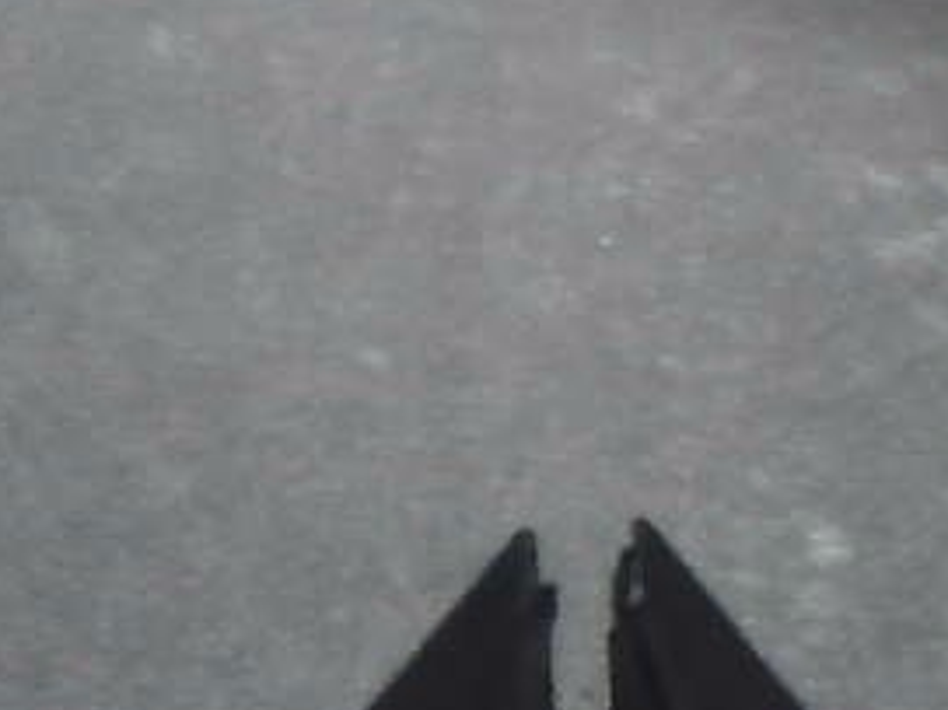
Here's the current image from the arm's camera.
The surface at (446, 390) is 0.0 centimetres above the work surface.
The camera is 20.7 centimetres above the work surface.
